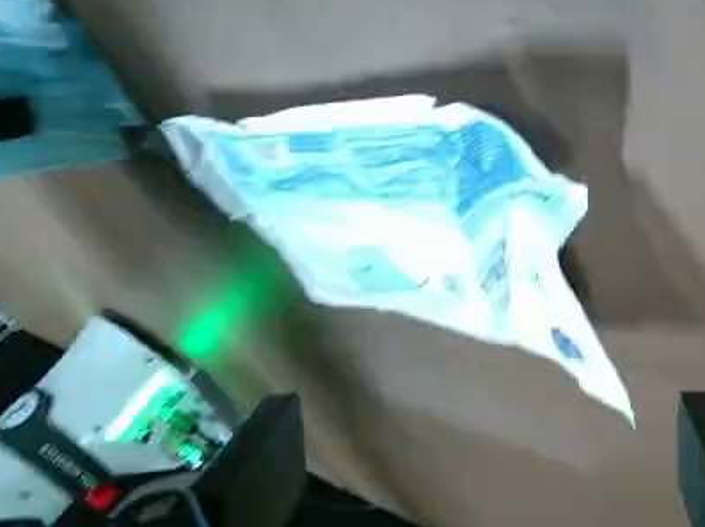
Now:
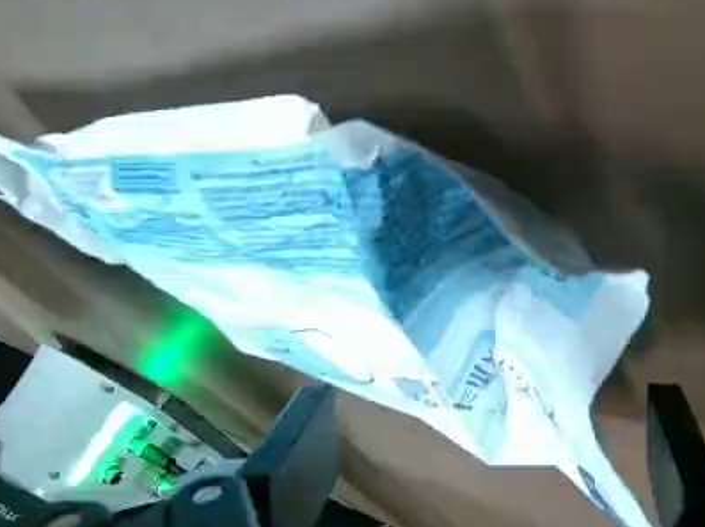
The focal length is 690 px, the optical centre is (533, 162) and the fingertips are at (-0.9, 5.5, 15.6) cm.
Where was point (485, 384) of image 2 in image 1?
[493, 277]
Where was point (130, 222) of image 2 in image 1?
[289, 173]
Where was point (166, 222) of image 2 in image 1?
[316, 172]
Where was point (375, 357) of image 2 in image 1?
[433, 260]
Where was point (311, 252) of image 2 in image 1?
[409, 186]
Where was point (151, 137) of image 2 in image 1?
[321, 117]
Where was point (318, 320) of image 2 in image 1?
[400, 237]
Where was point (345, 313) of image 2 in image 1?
[421, 228]
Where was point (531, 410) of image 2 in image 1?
[525, 289]
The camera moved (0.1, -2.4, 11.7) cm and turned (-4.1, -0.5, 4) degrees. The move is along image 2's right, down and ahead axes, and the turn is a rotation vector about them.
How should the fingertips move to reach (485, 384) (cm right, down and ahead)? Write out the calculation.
In image 1: (493, 277)
Lens distortion: small
Corrected for the turn = (493, 277) rotated by (4.1, 0.5, -4) degrees = (506, 229)
Shift in y = 229 - 384 = -155 px
Pixels from centre = 229 - 162 = 67 px
Depth = (focal length * move down - pixels from centre * move ahead) / shift = (690 * (-2.4) - 67 * 11.7) / (-155) = (-1656 - 783.9) / (-155) = -2439.9 / (-155) = 15.7 cm
Right of the camera = (x - centre x) * depth / focal length = (485 - 533) * 15.7 / 690 = -1.1 cm
Down from the camera = (y - centre y) * depth / focal length = (384 - 162) * 15.7 / 690 = 5.1 cm
From the fingertips = (right, down, depth) - fingertips = (-1.1, 5.1, 15.7) - (-0.9, 5.5, 15.6) = (-0.2, -0.4, 0.1) cm
Between the fingers? yes
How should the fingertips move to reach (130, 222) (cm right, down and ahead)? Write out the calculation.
In image 1: (289, 173)
Lens distortion: small
Corrected for the turn = (289, 173) rotated by (4.1, 0.5, -4) degrees = (295, 140)
Shift in x = 295 - 130 = 165 px
Pixels from centre = 295 - 533 = -238 px
Depth = (focal length * move right - pixels from centre * move ahead) / shift = (690 * 0.1 - (-238) * 11.7) / 165 = (69 - (-2784.6)) / 165 = 2853.6 / 165 = 17.3 cm
Right of the camera = (x - centre x) * depth / focal length = (130 - 533) * 17.3 / 690 = -10.1 cm
Down from the camera = (y - centre y) * depth / focal length = (222 - 162) * 17.3 / 690 = 1.5 cm
From the fingertips = (right, down, depth) - fingertips = (-10.1, 1.5, 17.3) - (-0.9, 5.5, 15.6) = (-9.2, -4.0, 1.7) cm
Between the fingers? no
